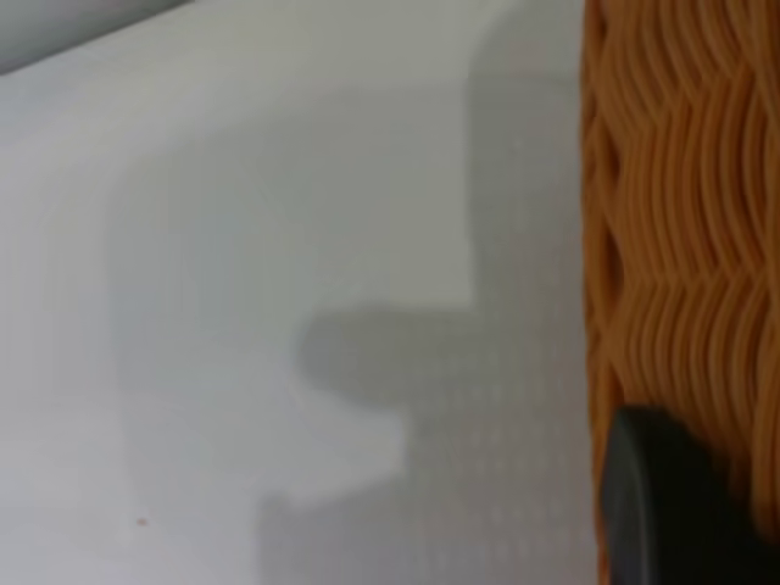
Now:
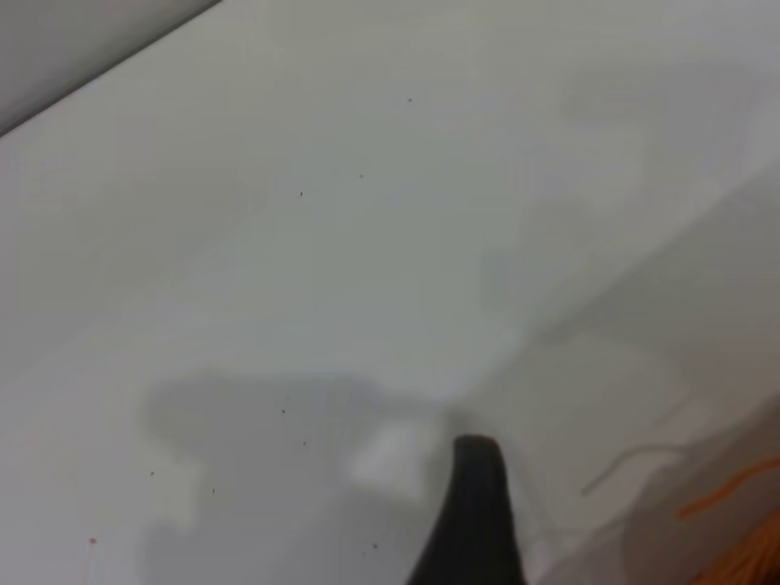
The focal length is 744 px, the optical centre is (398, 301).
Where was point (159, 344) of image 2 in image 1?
[256, 324]
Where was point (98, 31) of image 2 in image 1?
out of view
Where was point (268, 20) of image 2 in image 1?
out of view
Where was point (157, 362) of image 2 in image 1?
[248, 346]
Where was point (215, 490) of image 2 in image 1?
[269, 532]
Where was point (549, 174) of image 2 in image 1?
out of view
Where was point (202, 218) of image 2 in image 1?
[351, 182]
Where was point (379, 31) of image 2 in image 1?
out of view
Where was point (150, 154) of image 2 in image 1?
[311, 89]
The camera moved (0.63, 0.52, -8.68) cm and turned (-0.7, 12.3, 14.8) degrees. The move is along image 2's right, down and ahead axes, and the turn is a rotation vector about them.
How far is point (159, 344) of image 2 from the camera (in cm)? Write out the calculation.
Same point in image 1: (256, 324)
Lens distortion: small
Without the rotation = (256, 324) rotated by (0.7, -12.3, -14.8) degrees = (93, 376)
Disparity in x = 93 − 159 = -66 px
Pixels from centre = 93 − 398 = -305 px
Depth = (focal length × move right − pixels from centre × move ahead) ÷ disparity = (744 × 0.63 − (-305) × (-8.68)) ÷ (-66) = (468.72 − 2647.4) ÷ (-66) = -2178.68 ÷ (-66) = 33.0 cm
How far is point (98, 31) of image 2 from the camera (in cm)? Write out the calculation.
Same point in image 1: out of view, so can't triangulate
Estimated depth ≈ 35.0 cm
